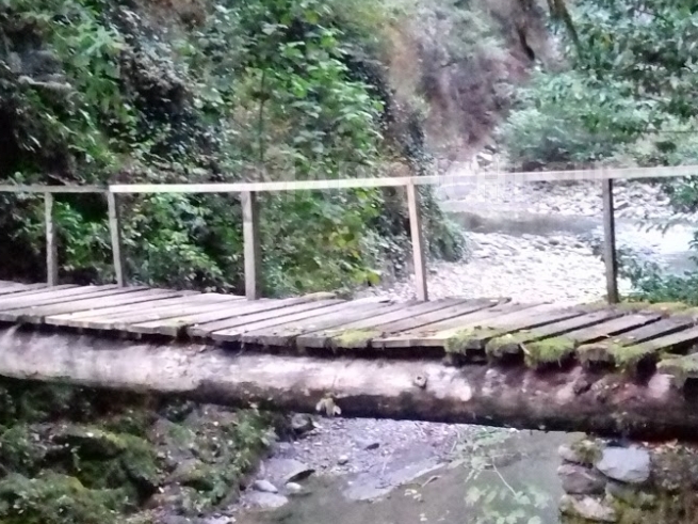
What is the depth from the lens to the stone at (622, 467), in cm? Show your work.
Edges: (594, 464), (651, 464)
Physical span across the line of sight ≈ 26.1 cm
Span in pixels = 651 − 594 = 57 px
Focal length ≈ 1110 px
Distance = focal length × physical span / span in pixels = 1110 × 26.1 / 57 = 508.3 cm
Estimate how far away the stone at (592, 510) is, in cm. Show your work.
Edges: (560, 501), (615, 514)
Physical span across the line of sight ≈ 26.4 cm
Span in pixels = √((615 − 560)² + (514 − 501)²) = 57 px
Distance = focal length × physical span / span in pixels = 1110 × 26.4 / 57 = 514.1 cm
